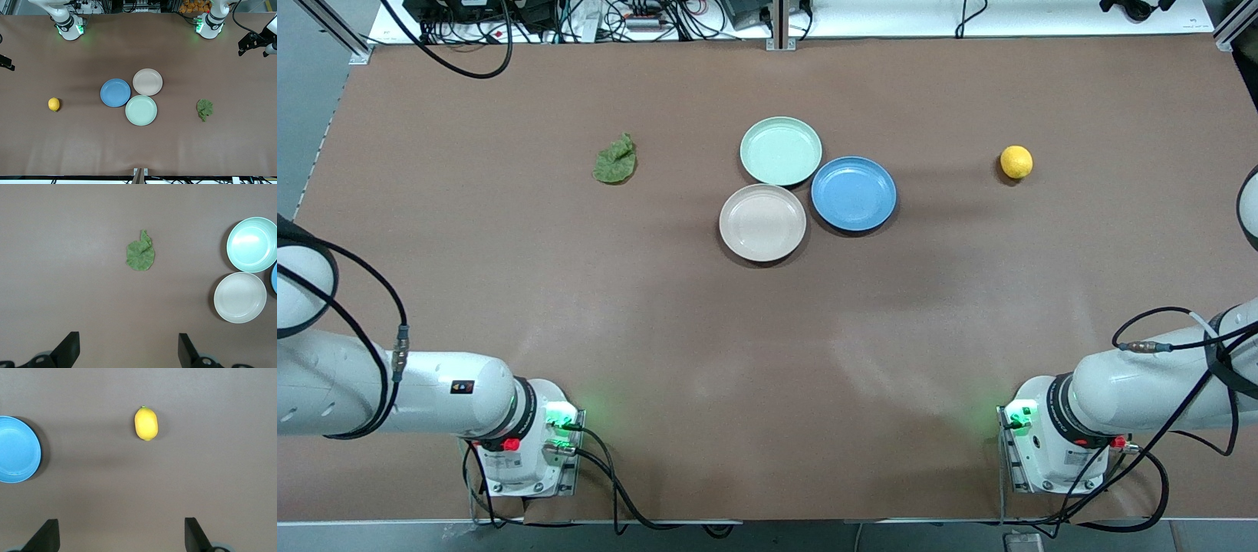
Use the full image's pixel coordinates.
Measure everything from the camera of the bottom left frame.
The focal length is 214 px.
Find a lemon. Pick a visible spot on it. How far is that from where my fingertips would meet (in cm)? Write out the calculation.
Where the fingertips would meet: pixel (122, 521), depth: about 16.4 cm
Lemon: pixel (146, 422), depth: about 53.7 cm
Ahead = object depth - fingertip depth = 53.7 - 16.4 = 37.3 cm
Right of the fingertips: about 3.6 cm
Down from the fingertips: about -11.1 cm
Total distance = sqrt(ahead^2 + right^2 + down^2) = sqrt(37.3^2 + 3.6^2 + (-11.1)^2) = 39.1 cm
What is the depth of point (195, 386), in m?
0.571
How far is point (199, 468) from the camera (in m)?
0.616
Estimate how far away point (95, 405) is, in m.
0.593
